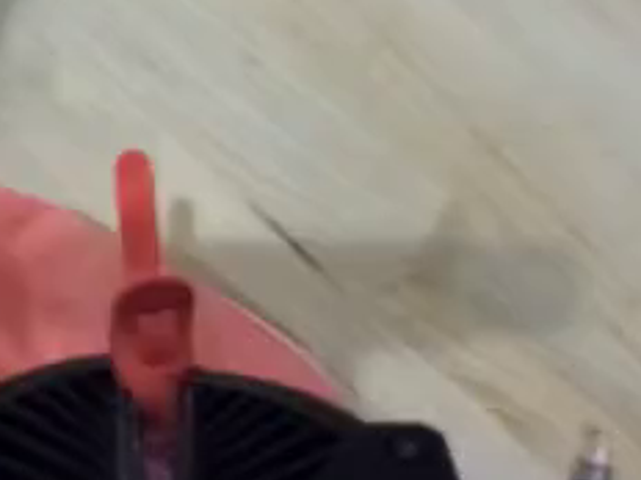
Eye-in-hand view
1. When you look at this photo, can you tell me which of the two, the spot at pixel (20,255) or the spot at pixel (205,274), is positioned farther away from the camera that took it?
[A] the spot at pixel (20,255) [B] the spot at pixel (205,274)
B
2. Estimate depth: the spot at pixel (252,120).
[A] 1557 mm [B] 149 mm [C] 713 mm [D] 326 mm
D
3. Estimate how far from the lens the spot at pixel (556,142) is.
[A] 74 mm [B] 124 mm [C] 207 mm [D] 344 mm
D
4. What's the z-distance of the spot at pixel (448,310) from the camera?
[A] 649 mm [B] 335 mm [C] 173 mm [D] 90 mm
B
